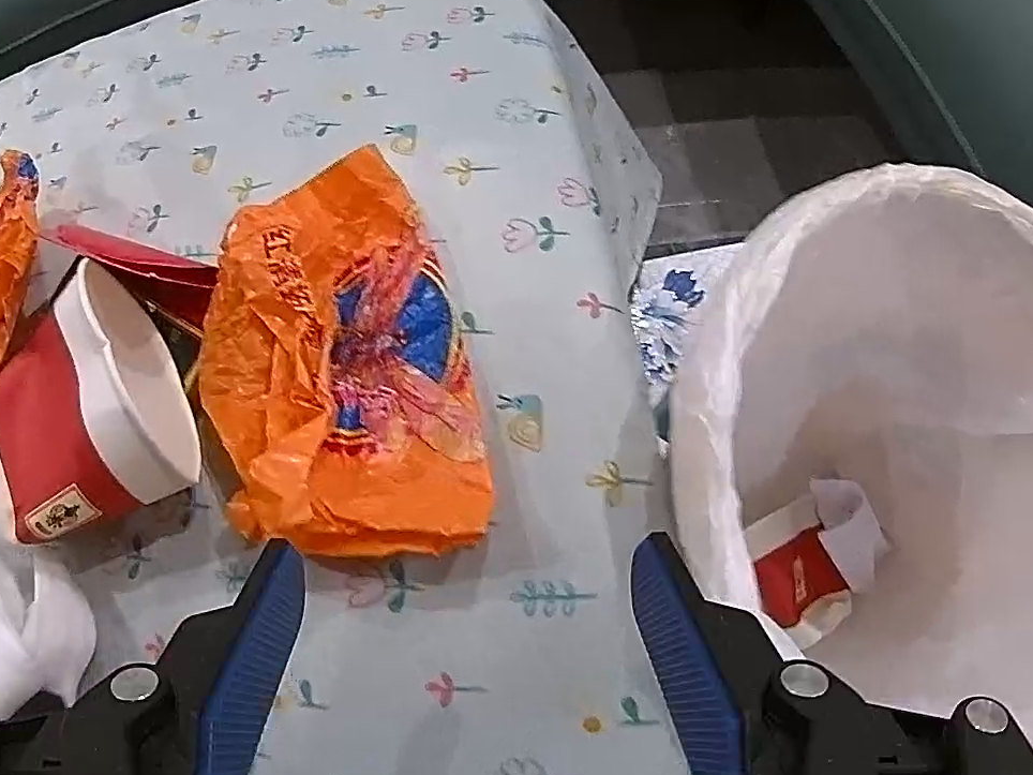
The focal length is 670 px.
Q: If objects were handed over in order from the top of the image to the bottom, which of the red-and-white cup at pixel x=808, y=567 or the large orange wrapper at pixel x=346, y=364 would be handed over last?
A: the red-and-white cup
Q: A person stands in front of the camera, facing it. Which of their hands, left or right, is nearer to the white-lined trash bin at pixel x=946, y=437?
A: left
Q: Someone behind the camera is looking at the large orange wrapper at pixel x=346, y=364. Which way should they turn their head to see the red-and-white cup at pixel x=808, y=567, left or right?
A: right
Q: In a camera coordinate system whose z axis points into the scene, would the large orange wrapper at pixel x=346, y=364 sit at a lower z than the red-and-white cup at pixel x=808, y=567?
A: yes
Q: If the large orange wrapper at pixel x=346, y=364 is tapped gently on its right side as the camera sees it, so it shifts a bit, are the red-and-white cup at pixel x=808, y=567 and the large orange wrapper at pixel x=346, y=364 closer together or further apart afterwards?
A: further apart
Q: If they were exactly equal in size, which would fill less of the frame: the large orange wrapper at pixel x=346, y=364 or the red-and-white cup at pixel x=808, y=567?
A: the red-and-white cup
